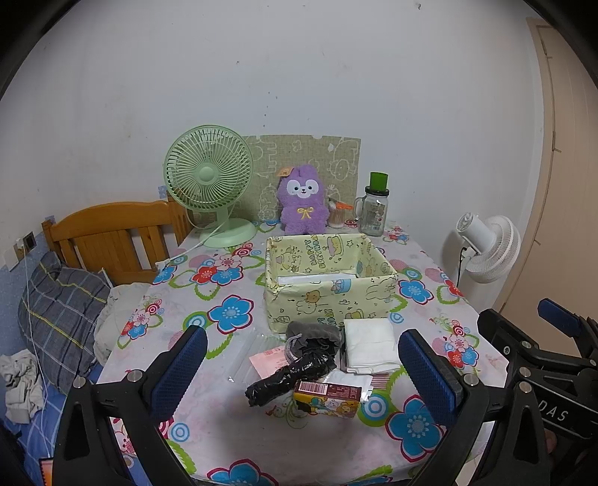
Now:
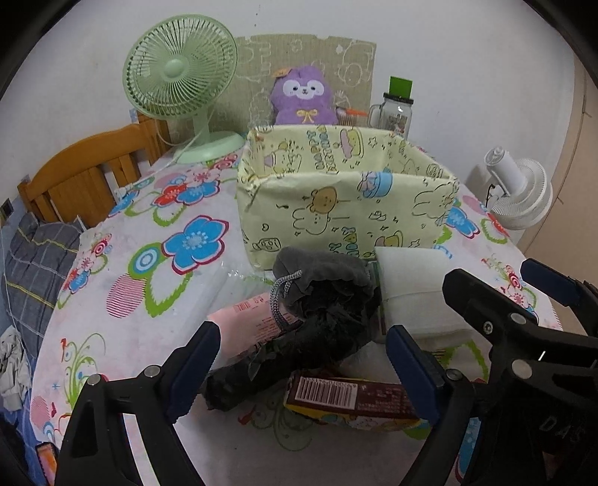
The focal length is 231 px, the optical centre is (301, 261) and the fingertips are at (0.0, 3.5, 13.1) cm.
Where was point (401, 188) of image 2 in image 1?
[357, 286]
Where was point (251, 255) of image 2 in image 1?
[271, 324]
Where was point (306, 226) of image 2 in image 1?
[303, 309]
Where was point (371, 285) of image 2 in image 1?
[340, 341]
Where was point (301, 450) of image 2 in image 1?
[301, 428]
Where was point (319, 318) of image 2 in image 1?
[310, 356]
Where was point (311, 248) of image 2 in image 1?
[306, 321]
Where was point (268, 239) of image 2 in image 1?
[283, 316]
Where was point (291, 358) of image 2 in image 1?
[296, 376]
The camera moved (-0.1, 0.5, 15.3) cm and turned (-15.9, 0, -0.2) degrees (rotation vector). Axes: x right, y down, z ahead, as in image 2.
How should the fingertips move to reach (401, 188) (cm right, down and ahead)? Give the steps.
Match in image 1: (357, 286)
Lens distortion: too large to triangulate
Estimated depth ≈ 16.2 cm
Right of the camera ≈ 7.8 cm
Down from the camera ≈ -5.7 cm
From the fingertips = (right, down, depth) - fingertips = (7.8, -5.7, 16.2) - (0.0, 3.5, 13.1) = (7.8, -9.2, 3.1) cm
If I closed now, would that point be between the fingertips? no
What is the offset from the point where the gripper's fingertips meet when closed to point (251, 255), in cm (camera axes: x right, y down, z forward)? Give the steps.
Match in image 1: (271, 324)
Lens distortion: too large to triangulate
Estimated depth ≈ 20.1 cm
Right of the camera ≈ -4.5 cm
Down from the camera ≈ -0.6 cm
From the fingertips = (right, down, depth) - fingertips = (-4.5, -0.6, 20.1) - (0.0, 3.5, 13.1) = (-4.5, -4.1, 7.0) cm
If I closed now, would that point be between the fingertips? no
